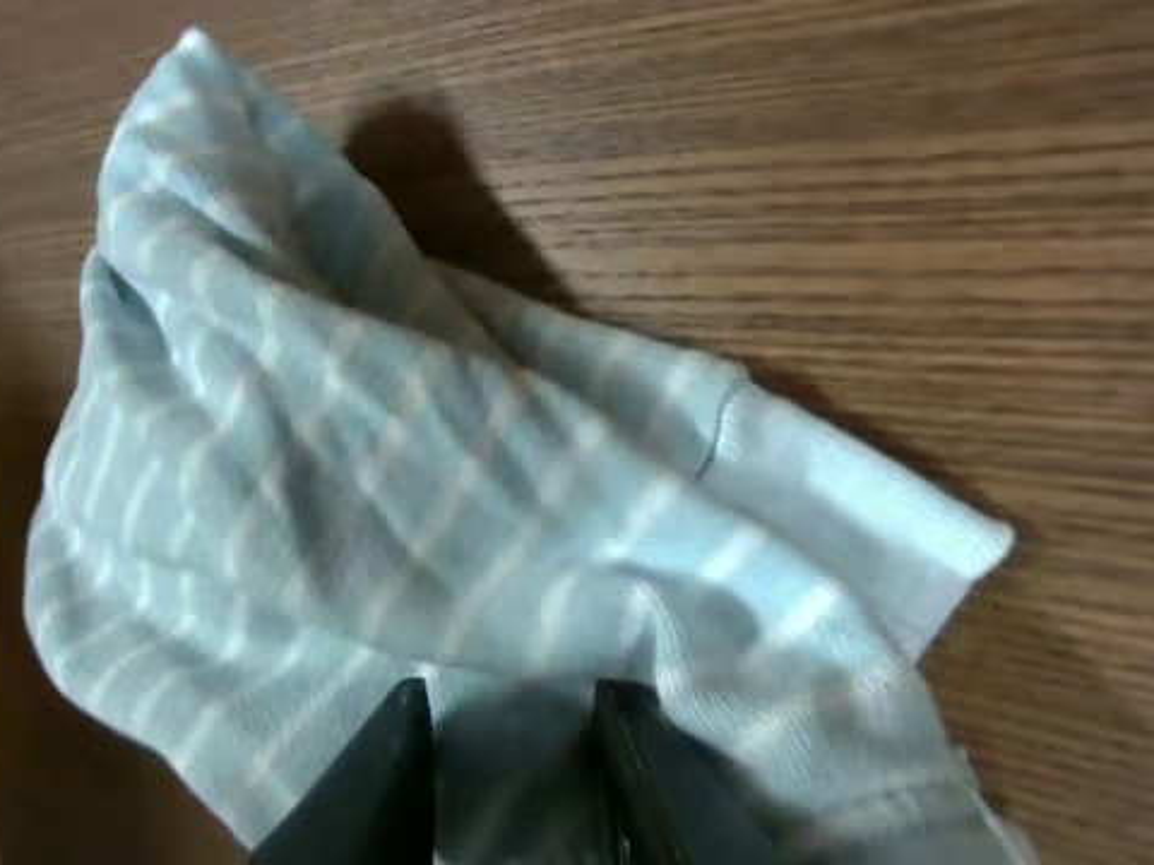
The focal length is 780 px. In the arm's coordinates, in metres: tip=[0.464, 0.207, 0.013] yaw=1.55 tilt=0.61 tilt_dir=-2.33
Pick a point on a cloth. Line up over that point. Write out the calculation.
Cloth: pixel (400, 479)
Spot straight below the gripper: (532, 715)
Error right in the picture ~ -0.019 m
Error up in the picture ~ 0.029 m
Picture right, in the arm's axes = (cos(yaw), sin(yaw)) = (cos(1.55), sin(1.55)) = (0.021, 1.000)
Picture up, in the arm's axes = (-sin(yaw), cos(yaw)) = (-1.000, 0.021)
Move = error right * picture right + error up * picture up = -0.019 * (0.021, 1.000) + 0.029 * (-1.000, 0.021) = (-0.029, -0.018) m
Goal = tip + move = (0.464, 0.207) + (-0.029, -0.018) = (0.435, 0.189) m
Distance to move = sqrt((-0.029)**2 + (-0.018)**2) = 0.034 m
Lined up before the move (within 0.02 m)? 0.034 >= 0.02, so no
